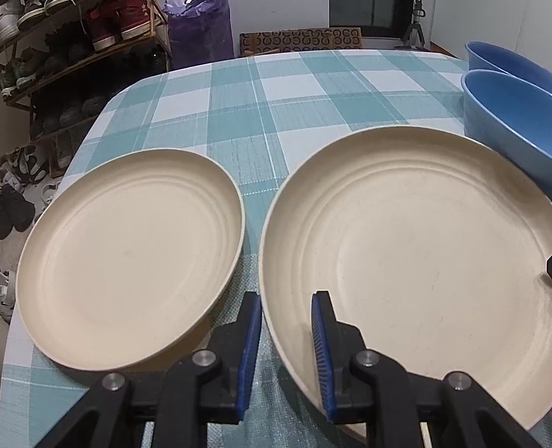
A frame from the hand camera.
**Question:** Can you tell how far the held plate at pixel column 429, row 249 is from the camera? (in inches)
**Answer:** About 6.5 inches.

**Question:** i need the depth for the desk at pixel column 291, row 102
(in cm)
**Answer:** I'd estimate 34.9 centimetres.

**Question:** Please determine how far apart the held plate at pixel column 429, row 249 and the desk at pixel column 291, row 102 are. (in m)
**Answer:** Around 0.258 metres.

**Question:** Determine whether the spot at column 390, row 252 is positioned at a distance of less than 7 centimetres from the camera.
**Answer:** no

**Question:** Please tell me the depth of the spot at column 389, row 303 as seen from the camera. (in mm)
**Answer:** About 148 millimetres from the camera.

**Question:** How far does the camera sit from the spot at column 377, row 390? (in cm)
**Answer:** It's 6.4 centimetres away.

